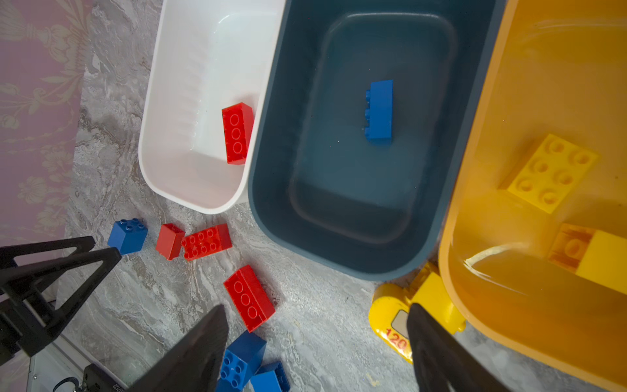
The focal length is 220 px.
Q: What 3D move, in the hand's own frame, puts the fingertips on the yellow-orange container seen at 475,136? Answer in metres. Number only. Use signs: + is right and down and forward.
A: 0.107, -0.052, 0.082
